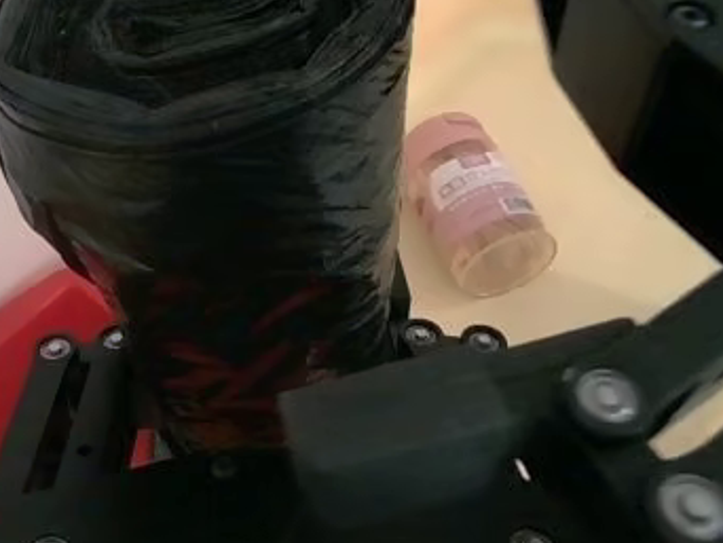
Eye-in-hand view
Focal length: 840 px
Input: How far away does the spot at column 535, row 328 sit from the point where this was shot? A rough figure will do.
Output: 41 cm
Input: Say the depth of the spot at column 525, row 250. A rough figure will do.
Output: 39 cm
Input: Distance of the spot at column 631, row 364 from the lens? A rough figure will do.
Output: 8 cm
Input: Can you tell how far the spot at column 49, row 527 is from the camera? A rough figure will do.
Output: 10 cm
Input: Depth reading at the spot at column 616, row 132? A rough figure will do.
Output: 9 cm
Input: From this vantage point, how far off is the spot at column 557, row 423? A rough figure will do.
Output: 8 cm
